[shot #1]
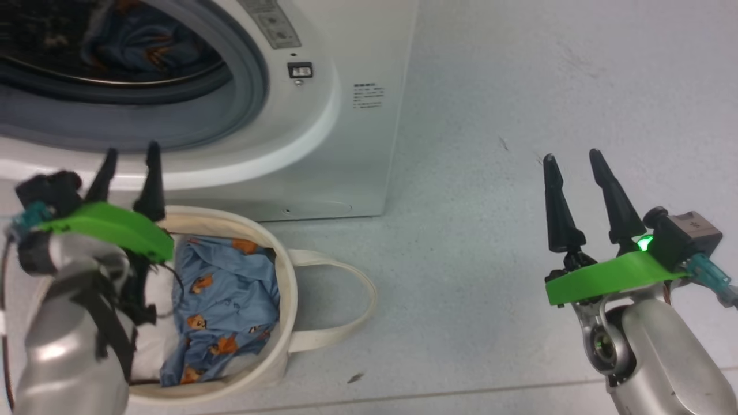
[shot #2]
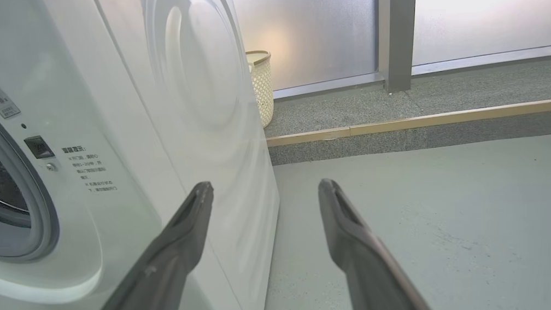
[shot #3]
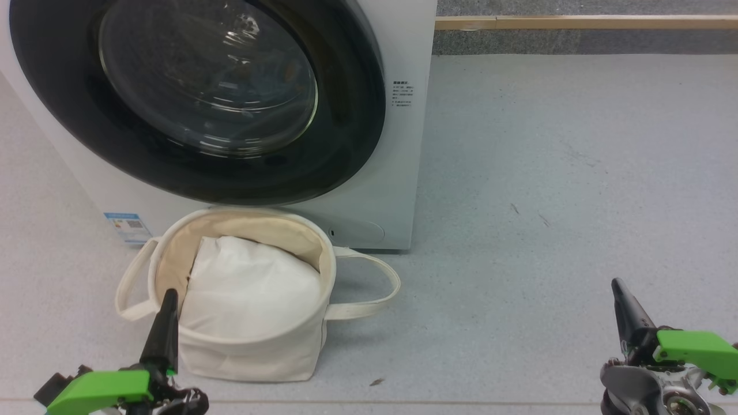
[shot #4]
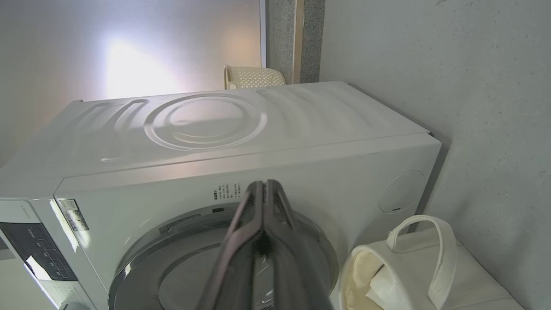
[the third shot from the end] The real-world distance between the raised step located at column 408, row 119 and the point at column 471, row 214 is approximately thirty-five centimetres.
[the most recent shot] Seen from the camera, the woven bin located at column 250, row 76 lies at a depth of one hundred thirteen centimetres.
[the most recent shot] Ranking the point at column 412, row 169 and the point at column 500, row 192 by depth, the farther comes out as the point at column 412, row 169.
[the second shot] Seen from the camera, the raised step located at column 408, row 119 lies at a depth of ninety-two centimetres.
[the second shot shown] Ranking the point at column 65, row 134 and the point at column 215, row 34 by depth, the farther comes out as the point at column 215, row 34.
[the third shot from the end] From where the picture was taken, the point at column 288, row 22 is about one hundred nine centimetres away.
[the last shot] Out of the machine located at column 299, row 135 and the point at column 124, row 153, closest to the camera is the point at column 124, row 153.
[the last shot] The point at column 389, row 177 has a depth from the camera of fifty-seven centimetres.
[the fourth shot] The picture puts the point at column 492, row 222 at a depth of fifty-one centimetres.
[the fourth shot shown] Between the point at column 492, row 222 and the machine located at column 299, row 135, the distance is thirty-nine centimetres.
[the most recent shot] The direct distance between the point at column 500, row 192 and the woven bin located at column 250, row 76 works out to ninety-one centimetres.
